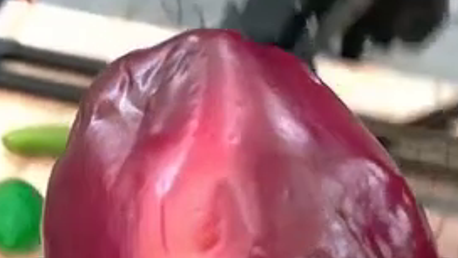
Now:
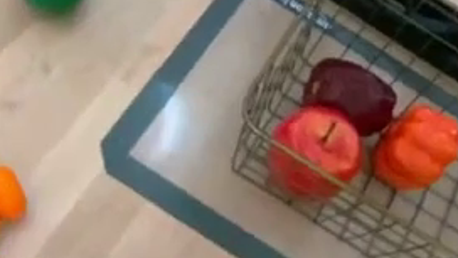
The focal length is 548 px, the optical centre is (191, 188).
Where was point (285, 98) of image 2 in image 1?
hidden
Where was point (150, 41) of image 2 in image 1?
hidden
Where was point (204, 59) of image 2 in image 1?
hidden
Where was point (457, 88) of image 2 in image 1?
hidden
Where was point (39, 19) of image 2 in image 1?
out of view
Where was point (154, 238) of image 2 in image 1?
out of view
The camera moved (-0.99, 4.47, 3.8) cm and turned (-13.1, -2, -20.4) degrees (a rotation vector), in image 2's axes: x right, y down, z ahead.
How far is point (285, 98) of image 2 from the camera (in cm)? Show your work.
Match in image 1: hidden, so can't triangulate
Depth ≈ 54.4 cm
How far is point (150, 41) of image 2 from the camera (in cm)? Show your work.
Match in image 1: hidden, so can't triangulate
Depth ≈ 53.6 cm
